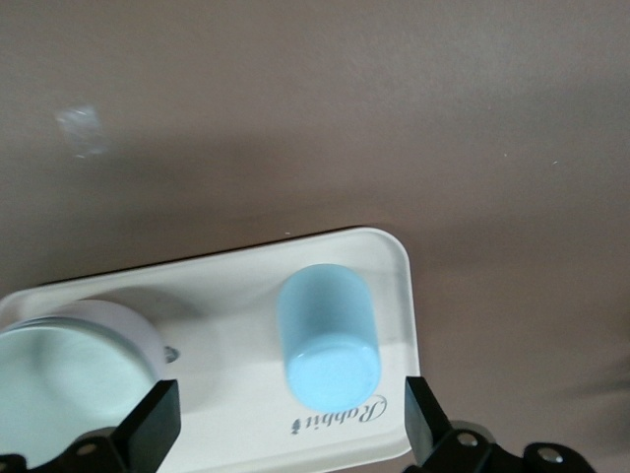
if the hand moves 3 centimeters straight ahead, does it still fall short of the light blue cup
True or false? -> True.
Which direction, left or right, aligns the end effector with the light blue cup? Tell me briefly. -> Hmm, right.
